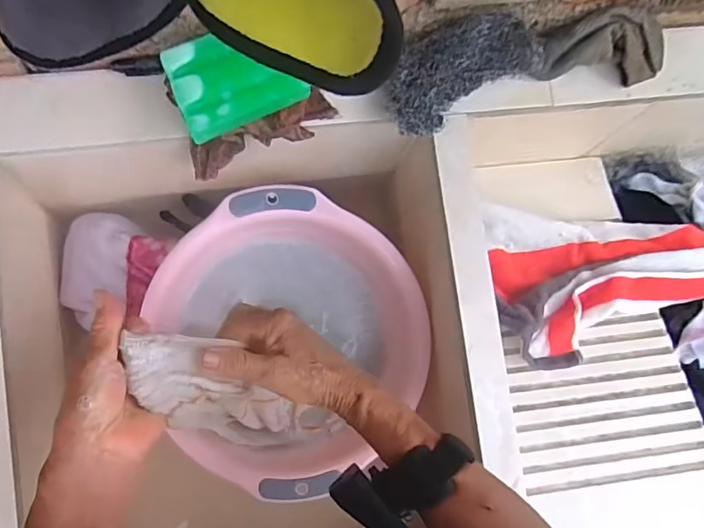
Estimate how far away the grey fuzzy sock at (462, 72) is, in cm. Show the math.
Opposite edges: (387, 110), (527, 24)
Actual size ≈ 14.2 cm
Size in the image = sqrt((527 - 387)^2 + (110 - 24)^2) = 164 px
Focal length ≈ 510 px
Distance from the camera = focal length * actual size / size in the image = 510 * 14.2 / 164 = 44.2 cm
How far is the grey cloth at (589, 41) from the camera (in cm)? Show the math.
Opposite edges: (540, 39), (664, 49)
Actual size ≈ 11.4 cm
Size in the image = sqrt((664 - 540)^2 + (49 - 39)^2) = 124 px
Distance from the camera = focal length * actual size / size in the image = 510 * 11.4 / 124 = 46.9 cm
